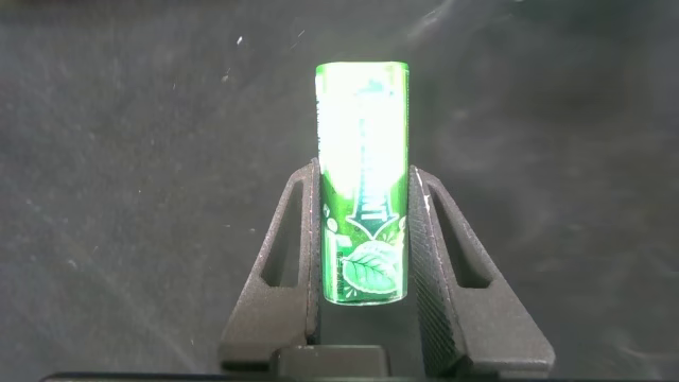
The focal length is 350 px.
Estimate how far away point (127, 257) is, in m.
0.138
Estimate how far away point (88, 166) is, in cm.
13.2
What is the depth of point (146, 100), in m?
0.129
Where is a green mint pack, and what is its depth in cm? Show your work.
Pixel: (361, 127)
Edges: (361, 62), (361, 305)
Apparent size = 305 - 62 = 243 px
True size ≈ 7.6 cm
Distance = focal length * true size / apparent size = 350 * 7.6 / 243 = 10.9 cm
